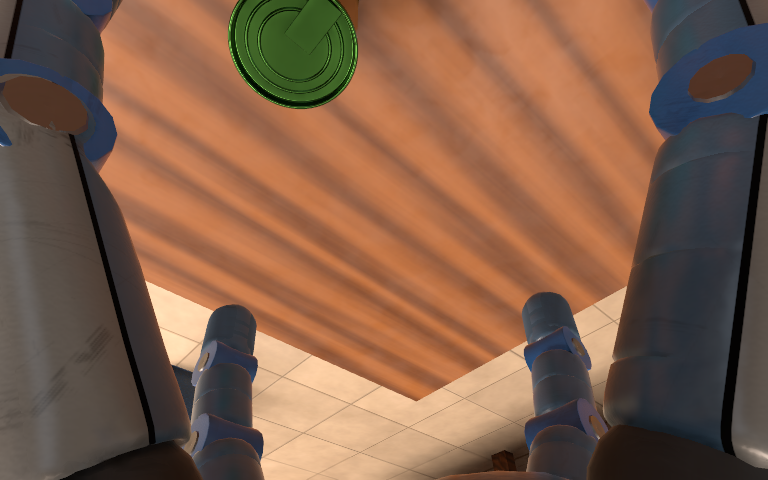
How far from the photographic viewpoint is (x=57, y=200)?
0.171 ft

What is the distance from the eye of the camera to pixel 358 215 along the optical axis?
1.349 feet

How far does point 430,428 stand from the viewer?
2454mm

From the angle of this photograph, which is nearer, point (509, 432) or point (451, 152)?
point (451, 152)

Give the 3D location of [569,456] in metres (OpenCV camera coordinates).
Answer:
(0.045, 0.053, 0.111)

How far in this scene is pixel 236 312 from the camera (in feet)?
0.565

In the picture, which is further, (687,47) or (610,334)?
(610,334)

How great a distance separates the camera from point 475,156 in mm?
373

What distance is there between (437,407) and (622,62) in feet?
7.231

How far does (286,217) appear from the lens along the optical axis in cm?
41.0

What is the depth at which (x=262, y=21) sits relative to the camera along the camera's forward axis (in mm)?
199

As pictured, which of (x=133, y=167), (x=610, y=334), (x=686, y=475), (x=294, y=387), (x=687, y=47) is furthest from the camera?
(x=294, y=387)

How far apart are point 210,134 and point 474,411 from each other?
2.287 meters

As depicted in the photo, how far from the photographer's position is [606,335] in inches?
75.65

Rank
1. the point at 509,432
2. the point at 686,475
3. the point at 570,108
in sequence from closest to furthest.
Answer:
the point at 686,475 → the point at 570,108 → the point at 509,432

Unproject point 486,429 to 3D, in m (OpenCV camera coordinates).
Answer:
(0.558, 1.032, 2.482)

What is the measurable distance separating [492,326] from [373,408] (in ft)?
6.293

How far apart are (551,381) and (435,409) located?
7.650 feet

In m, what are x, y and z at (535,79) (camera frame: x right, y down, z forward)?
(0.110, -0.116, 0.330)

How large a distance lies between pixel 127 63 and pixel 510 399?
2.301 m

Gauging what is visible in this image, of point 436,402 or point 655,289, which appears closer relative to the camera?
point 655,289

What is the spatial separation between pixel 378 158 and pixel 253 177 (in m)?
0.106

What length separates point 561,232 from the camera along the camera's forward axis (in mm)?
433
